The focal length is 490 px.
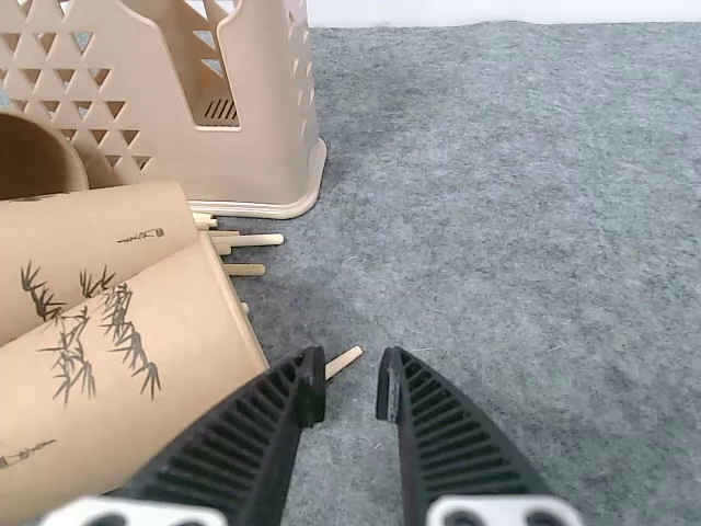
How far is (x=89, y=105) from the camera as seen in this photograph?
234 millimetres

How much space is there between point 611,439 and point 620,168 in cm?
16.5

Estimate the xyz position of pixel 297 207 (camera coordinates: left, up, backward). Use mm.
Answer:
(35, 31, -268)

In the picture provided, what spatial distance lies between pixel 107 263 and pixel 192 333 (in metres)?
0.05

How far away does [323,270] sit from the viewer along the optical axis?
0.808ft

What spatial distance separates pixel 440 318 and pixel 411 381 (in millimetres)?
112

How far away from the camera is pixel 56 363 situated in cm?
14.0

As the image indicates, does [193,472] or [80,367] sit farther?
[80,367]

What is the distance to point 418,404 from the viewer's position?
106 mm

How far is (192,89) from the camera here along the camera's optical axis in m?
0.31

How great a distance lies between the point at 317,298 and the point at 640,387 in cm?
14.2

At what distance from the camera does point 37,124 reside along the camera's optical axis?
223mm

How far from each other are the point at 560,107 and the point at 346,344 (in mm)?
222

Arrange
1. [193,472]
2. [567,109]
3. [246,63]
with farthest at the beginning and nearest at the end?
[567,109] > [246,63] > [193,472]

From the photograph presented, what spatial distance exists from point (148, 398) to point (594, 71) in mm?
354

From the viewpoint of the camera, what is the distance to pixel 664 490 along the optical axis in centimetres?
17.5

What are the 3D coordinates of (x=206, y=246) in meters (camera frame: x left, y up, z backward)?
(0.053, 0.006, -0.169)

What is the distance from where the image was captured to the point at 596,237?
0.827 ft

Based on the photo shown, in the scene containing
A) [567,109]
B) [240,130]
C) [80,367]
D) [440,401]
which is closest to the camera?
[440,401]

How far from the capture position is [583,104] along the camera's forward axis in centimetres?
32.6

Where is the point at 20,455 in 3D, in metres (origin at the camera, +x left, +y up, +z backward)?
(0.092, -0.052, -0.132)

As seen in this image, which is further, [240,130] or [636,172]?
[636,172]
